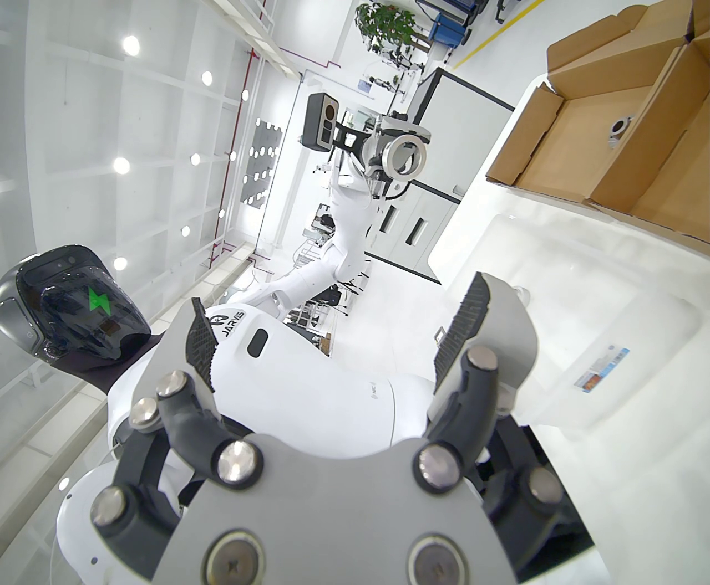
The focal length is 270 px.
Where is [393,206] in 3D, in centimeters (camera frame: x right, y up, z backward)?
(21.2, 31.4, -106.3)

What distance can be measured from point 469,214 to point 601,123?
1.219ft

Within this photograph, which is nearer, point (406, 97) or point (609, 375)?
point (609, 375)

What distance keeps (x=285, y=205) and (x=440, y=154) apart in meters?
5.808

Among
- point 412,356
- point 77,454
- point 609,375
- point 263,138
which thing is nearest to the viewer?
point 609,375

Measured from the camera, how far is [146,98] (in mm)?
3553

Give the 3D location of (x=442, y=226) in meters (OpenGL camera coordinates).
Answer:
(0.428, 0.245, -1.108)

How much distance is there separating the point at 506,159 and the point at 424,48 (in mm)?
5175

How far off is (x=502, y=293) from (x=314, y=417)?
385 mm

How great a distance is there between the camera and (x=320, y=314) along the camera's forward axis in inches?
216.46

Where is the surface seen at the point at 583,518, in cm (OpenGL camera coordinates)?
(27.1, -25.8, -25.8)

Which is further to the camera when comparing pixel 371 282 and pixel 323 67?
pixel 323 67

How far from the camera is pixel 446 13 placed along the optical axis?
372.2 centimetres

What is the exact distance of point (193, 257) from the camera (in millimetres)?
5936

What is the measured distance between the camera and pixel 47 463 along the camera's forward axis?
10.416 feet

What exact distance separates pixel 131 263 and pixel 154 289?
0.858m

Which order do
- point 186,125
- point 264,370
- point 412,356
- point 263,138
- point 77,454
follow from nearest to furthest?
point 264,370 → point 412,356 → point 77,454 → point 186,125 → point 263,138

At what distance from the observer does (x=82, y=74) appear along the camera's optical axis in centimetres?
266.4

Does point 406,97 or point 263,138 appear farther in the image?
point 263,138

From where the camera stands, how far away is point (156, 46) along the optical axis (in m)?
3.334

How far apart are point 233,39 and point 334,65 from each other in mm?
2017

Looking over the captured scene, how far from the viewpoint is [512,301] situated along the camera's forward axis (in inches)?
3.27

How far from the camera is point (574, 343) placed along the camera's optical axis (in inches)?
13.42
